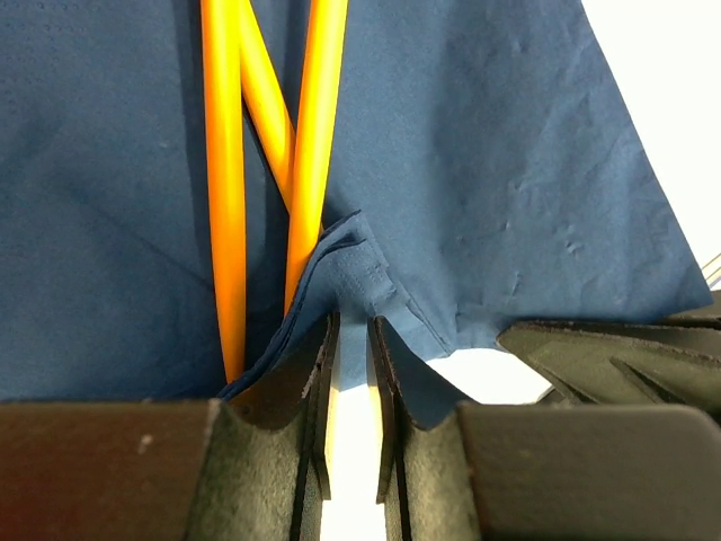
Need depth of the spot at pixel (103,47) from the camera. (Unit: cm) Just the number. 7.9
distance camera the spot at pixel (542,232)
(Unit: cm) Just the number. 14.5
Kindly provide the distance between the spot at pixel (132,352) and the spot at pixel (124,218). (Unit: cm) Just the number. 3.5
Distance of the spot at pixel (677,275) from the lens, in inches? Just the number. 5.6
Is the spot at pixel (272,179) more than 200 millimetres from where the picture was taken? No
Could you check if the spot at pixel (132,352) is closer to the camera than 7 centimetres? No
